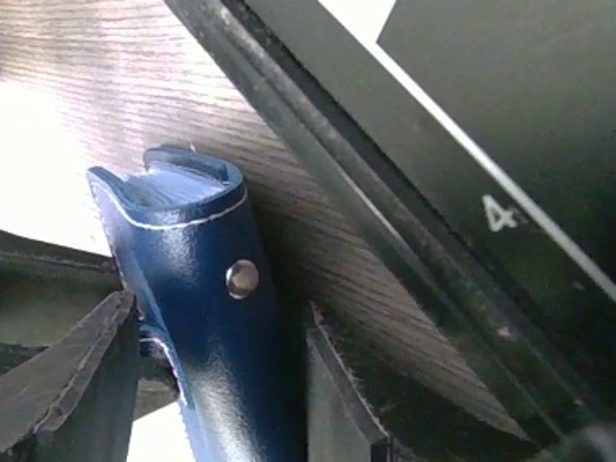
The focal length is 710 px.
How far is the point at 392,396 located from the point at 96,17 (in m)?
0.14

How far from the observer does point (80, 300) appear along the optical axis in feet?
0.60

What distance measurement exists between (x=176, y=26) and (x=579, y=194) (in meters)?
0.12

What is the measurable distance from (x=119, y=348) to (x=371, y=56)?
0.242 feet

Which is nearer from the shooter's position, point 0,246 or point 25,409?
point 25,409

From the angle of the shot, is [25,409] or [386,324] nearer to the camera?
[25,409]

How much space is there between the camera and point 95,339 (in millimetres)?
110

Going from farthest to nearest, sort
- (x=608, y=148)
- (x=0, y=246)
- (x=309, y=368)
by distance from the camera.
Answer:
(x=0, y=246), (x=309, y=368), (x=608, y=148)

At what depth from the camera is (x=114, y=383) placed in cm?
11.0

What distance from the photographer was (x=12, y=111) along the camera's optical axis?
0.27 meters

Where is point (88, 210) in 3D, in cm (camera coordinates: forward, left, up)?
(24.2, 7.8, 0.7)

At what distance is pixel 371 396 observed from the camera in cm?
9.1

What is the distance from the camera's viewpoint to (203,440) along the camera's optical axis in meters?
0.15

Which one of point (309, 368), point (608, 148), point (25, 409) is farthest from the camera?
point (309, 368)

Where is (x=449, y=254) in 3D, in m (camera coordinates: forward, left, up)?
(0.063, -0.012, -0.002)

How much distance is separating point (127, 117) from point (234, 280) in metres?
0.08

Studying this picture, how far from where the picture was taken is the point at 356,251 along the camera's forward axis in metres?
0.13

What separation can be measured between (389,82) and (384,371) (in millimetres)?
52

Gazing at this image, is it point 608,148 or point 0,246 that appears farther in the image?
point 0,246

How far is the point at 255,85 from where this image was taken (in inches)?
2.96

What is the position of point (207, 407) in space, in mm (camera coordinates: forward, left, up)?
(143, 21, -36)

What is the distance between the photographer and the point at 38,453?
0.07 metres
